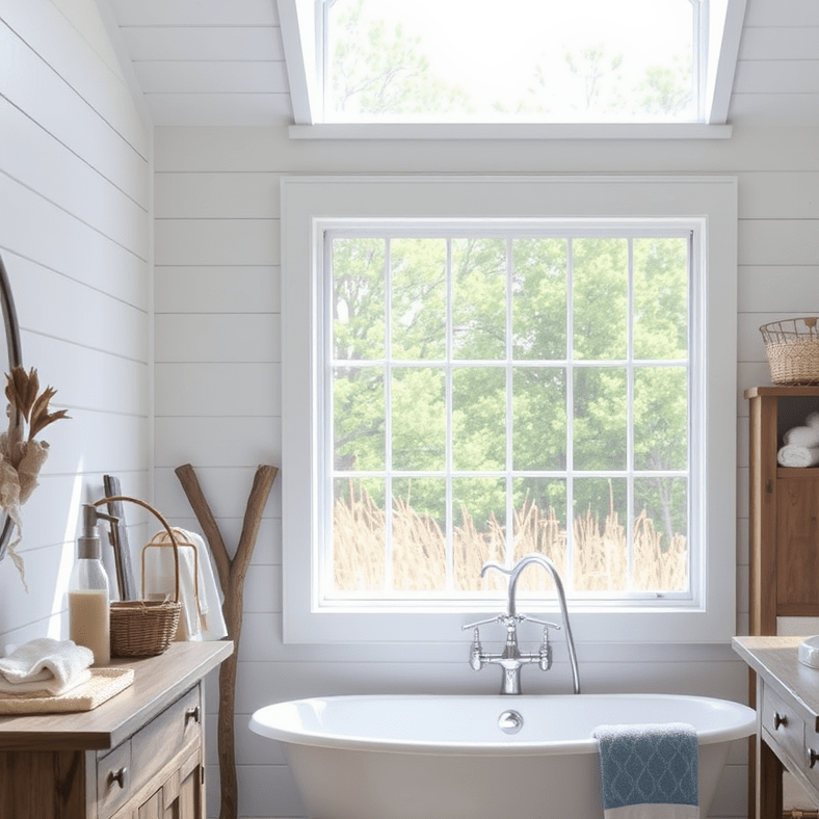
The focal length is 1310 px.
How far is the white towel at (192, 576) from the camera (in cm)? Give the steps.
Edge pixels: (174, 525), (201, 640)
Actual span ≈ 31.8 cm
Apparent span = √((201 - 174)² + (640 - 525)²) = 118 px
Distance from the camera = focal length · actual span / apparent span = 1310 · 31.8 / 118 = 353.0 cm
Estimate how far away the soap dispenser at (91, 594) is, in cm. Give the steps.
Edge pixels: (91, 505), (94, 662)
Actual span ≈ 33.6 cm
Apparent span = √((94 - 91)² + (662 - 505)²) = 157 px
Distance from the camera = focal length · actual span / apparent span = 1310 · 33.6 / 157 = 280.4 cm
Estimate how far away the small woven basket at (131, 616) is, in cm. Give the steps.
Edge pixels: (130, 495), (150, 656)
Actual span ≈ 36.1 cm
Apparent span = √((150 - 130)² + (656 - 495)²) = 162 px
Distance from the camera = focal length · actual span / apparent span = 1310 · 36.1 / 162 = 291.9 cm
